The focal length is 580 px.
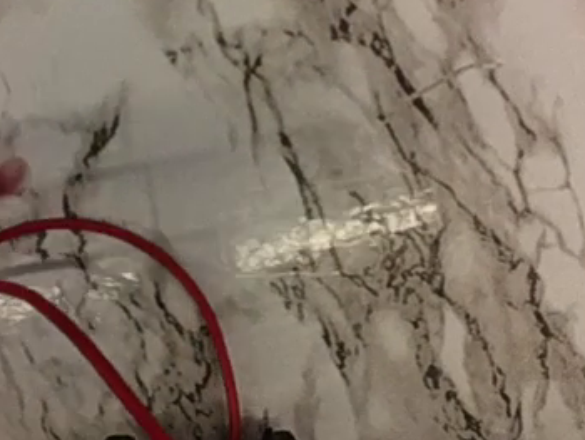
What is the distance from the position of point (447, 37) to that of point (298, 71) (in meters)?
0.03

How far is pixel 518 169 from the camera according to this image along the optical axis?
0.11 m

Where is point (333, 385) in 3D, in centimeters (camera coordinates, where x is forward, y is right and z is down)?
(10.4, 0.8, 3.0)

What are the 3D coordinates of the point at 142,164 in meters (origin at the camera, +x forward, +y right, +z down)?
(0.099, -0.026, -0.010)

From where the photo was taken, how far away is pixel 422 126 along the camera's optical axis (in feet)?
0.36

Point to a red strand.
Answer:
[111,378]

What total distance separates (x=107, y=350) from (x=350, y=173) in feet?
0.18

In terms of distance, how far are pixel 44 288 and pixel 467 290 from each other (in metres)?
0.08

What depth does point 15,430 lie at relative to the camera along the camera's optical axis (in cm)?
9.3

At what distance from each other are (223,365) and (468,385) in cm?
4.9

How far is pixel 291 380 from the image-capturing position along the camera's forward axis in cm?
10.2

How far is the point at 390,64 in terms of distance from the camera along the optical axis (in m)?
0.11

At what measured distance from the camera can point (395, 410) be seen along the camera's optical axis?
10.6 cm

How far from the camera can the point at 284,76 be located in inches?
4.10

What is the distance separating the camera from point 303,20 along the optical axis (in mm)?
105
